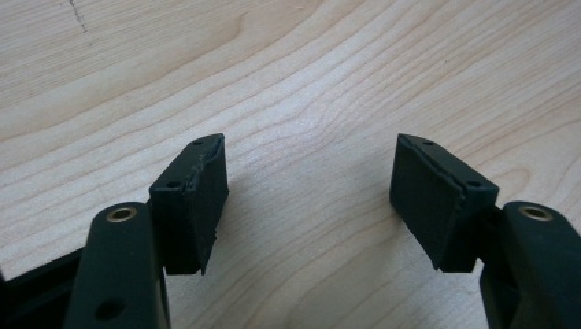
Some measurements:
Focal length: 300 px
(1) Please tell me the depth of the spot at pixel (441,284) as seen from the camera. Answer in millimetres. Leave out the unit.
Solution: 93
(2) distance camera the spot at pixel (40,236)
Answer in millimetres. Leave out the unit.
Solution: 98
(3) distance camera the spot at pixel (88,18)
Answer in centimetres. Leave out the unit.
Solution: 14.5
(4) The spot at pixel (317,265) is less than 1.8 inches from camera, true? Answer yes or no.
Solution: no
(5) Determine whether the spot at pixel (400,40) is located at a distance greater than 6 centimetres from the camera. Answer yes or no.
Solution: yes
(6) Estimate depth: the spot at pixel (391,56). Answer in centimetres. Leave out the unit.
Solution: 13.6
